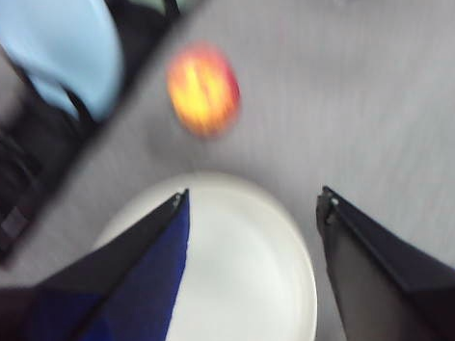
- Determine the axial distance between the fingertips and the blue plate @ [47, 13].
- 36.6 cm
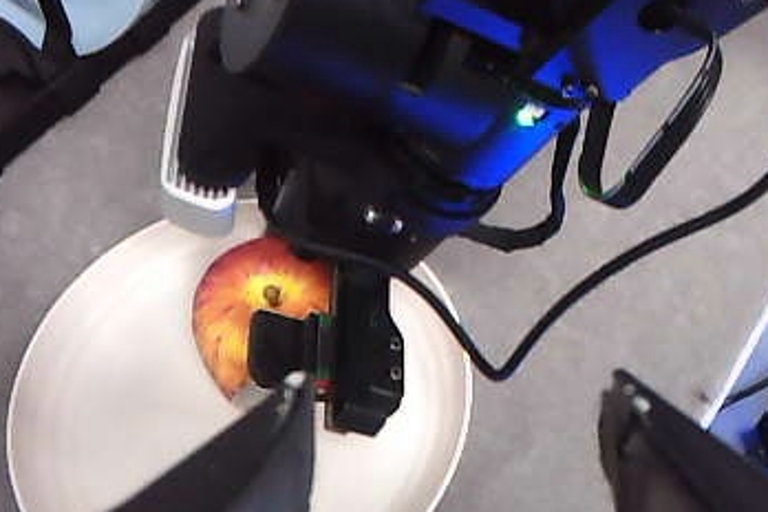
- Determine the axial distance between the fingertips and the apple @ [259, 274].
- 32.7 cm
